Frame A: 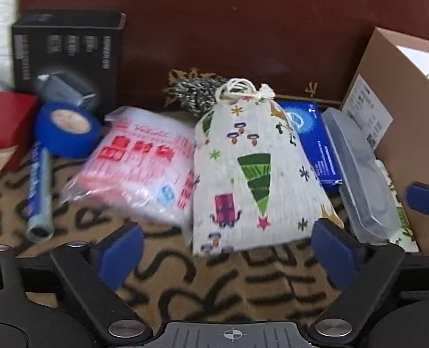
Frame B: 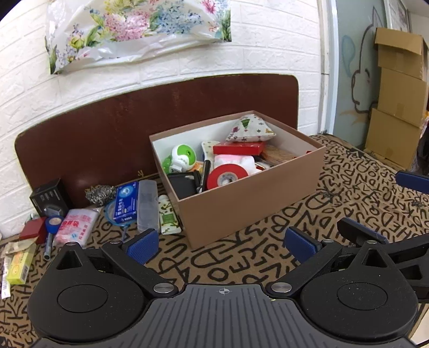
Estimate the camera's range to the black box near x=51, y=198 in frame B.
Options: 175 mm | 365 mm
365 mm
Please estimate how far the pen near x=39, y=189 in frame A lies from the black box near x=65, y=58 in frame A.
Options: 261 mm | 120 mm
120 mm
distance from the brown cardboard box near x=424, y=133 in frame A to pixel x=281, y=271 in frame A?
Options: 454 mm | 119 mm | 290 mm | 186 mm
186 mm
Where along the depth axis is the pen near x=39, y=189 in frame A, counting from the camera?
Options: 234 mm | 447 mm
234 mm
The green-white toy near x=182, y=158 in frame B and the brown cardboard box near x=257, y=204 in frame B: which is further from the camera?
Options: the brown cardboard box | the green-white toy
the green-white toy
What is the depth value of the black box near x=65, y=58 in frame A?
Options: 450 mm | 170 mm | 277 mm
277 mm
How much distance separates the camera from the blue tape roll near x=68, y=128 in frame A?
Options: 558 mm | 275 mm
275 mm
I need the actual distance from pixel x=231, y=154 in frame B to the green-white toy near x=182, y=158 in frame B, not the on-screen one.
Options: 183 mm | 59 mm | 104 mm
104 mm
